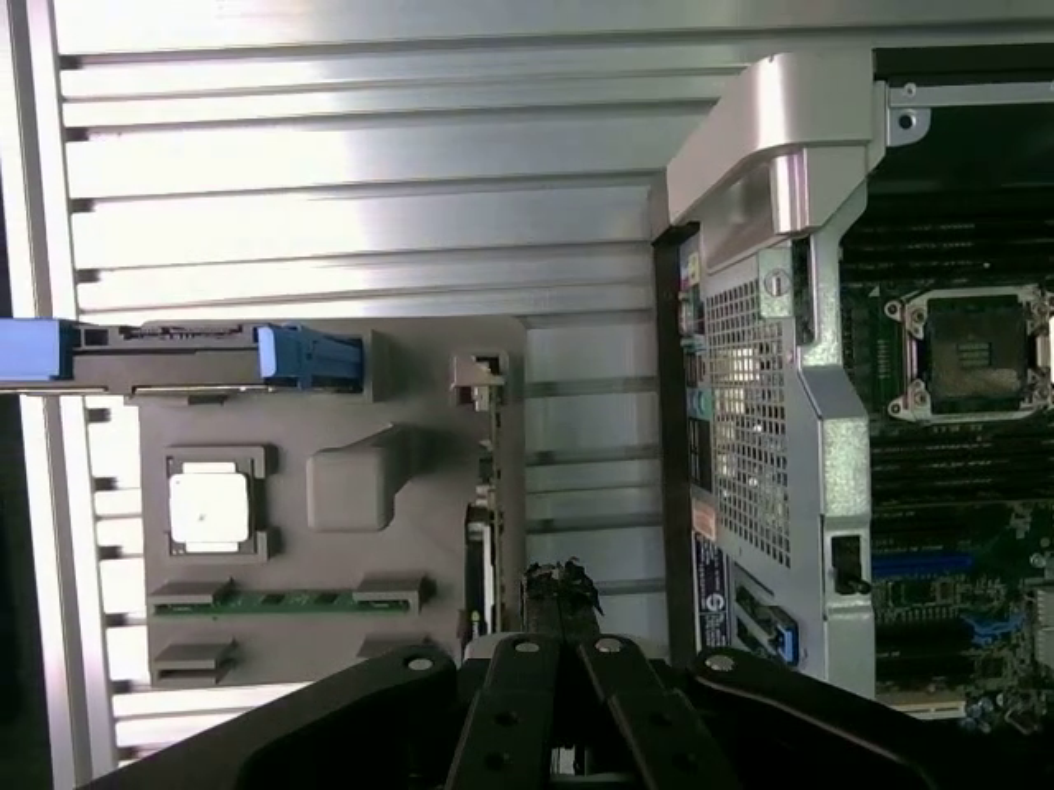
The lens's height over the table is 15 in.
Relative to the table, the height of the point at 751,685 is 11 in.
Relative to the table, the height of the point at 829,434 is 7 in.
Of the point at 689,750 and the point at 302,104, the point at 689,750 is higher.
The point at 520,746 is 12 in above the table.
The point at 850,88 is 7 in above the table.
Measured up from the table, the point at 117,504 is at 0 in.
